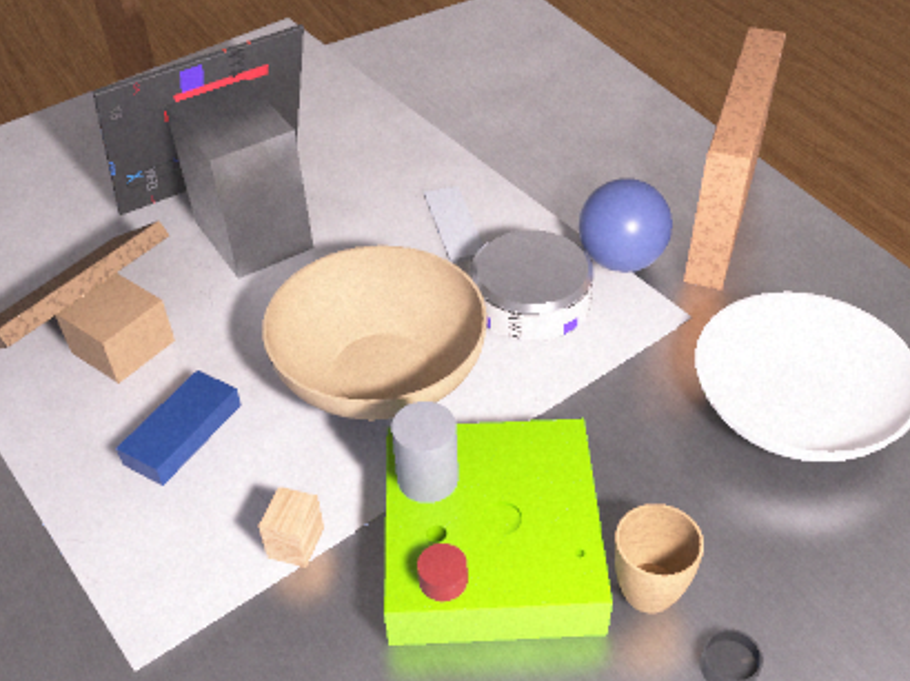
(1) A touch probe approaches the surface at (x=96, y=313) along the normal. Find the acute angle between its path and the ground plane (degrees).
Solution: 90
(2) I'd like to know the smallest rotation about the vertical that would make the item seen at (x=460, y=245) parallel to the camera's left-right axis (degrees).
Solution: 75
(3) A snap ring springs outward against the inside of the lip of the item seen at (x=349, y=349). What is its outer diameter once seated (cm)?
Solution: 13.8
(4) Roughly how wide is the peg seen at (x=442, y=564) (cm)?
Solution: 2.6
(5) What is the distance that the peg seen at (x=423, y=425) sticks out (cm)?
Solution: 4.7
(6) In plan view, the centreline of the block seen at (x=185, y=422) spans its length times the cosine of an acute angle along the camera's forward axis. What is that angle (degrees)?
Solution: 33
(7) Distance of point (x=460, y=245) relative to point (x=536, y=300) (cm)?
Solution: 11.1
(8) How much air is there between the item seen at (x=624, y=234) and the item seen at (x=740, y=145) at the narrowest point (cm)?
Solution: 1.5
